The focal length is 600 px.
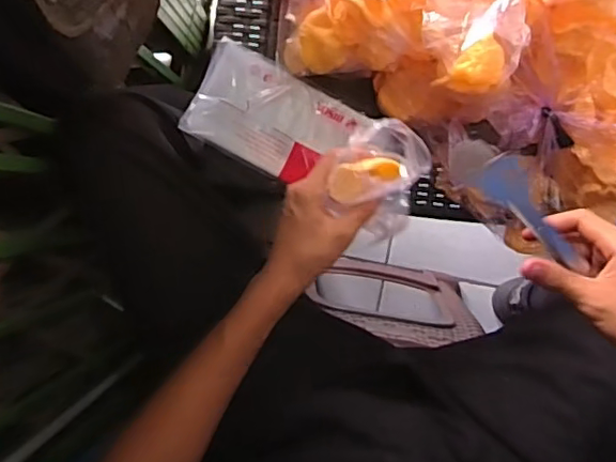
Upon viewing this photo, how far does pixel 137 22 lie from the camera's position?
51.2cm

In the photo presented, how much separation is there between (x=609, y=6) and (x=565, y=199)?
0.190 m

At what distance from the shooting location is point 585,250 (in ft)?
1.482

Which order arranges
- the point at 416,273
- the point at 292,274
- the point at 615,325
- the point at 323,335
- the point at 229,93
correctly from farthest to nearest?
the point at 416,273 → the point at 229,93 → the point at 323,335 → the point at 292,274 → the point at 615,325

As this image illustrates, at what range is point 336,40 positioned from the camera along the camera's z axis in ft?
1.949

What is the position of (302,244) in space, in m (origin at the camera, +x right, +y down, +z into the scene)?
(-0.005, 0.011, 0.513)

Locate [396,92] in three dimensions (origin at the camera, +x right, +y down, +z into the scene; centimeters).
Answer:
(9.0, -14.2, 61.5)

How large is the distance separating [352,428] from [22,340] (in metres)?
0.400

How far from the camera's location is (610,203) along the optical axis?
60.2 centimetres

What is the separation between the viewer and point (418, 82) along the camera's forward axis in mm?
612

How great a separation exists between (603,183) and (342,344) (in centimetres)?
29.8

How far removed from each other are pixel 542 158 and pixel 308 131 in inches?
9.47

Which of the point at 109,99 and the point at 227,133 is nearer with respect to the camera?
the point at 109,99

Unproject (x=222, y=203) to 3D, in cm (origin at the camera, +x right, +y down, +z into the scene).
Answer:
(-9.4, -3.0, 65.8)

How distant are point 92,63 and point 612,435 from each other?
56.6 centimetres

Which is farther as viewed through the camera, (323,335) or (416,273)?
(416,273)

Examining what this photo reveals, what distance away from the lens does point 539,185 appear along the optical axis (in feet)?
2.012

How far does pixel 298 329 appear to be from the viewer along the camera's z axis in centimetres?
57.8

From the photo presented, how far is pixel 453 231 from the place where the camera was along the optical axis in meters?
1.057

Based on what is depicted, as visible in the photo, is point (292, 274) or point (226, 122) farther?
point (226, 122)

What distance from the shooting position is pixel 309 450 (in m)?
0.493

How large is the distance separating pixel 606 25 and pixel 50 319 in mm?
676

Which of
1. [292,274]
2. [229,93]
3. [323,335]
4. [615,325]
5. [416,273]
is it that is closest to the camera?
[615,325]
